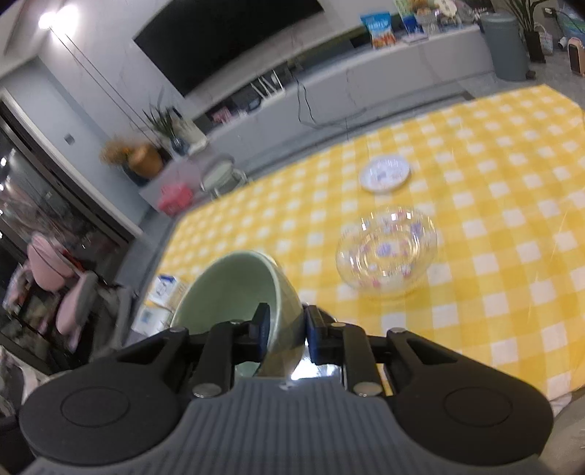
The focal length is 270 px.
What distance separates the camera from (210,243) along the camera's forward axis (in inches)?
24.32

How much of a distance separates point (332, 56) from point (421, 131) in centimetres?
138.3

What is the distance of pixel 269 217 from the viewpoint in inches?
21.63

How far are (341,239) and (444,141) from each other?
10.36 inches

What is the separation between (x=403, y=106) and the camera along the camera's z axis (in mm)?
1266

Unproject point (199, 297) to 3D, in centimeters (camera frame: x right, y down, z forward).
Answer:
(-5.5, 3.2, 15.8)

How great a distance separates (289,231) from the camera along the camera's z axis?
18.98 inches

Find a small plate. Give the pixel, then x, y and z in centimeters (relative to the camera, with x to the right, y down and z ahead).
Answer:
[384, 174], at (16.1, -12.0, 43.3)

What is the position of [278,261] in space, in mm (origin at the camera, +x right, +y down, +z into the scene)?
(-19, 27, 449)

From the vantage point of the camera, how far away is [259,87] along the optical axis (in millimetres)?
1607

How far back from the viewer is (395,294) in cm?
30.1

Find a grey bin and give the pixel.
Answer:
(506, 46)

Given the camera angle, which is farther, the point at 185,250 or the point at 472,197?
the point at 185,250

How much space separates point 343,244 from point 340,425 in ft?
1.157

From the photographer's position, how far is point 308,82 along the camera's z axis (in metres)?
1.411

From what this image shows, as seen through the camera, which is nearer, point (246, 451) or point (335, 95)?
point (246, 451)

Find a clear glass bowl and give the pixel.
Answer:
[387, 256]

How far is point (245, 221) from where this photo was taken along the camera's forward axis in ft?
1.938

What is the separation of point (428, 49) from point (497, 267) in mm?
1477

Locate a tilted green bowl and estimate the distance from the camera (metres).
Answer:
(234,285), 0.162 metres

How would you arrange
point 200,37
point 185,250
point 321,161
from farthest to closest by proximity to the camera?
point 200,37, point 185,250, point 321,161
